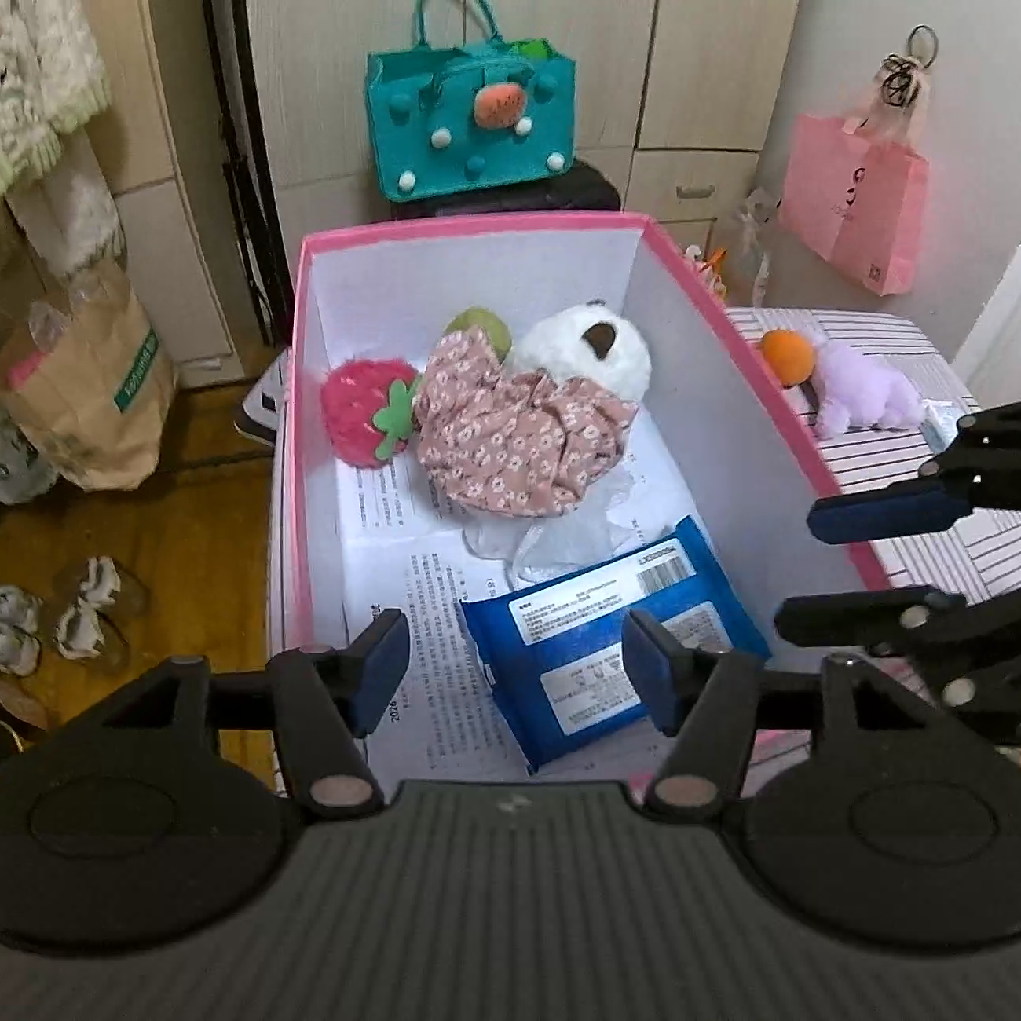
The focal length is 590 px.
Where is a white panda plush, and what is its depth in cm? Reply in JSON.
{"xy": [587, 354], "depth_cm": 30.6}
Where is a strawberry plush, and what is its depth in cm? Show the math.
Pixel: (367, 413)
Endpoints: (369, 359), (369, 468)
Apparent size = 468 − 359 = 109 px
Physical size ≈ 6.1 cm
Distance = focal length × physical size / apparent size = 590 × 6.1 / 109 = 33.0 cm
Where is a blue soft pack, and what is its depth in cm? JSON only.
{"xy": [602, 641], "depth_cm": 26.1}
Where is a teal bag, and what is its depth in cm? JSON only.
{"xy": [469, 130], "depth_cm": 71.5}
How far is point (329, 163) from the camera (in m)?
0.847
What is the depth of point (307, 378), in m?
0.256
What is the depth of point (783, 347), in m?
0.386
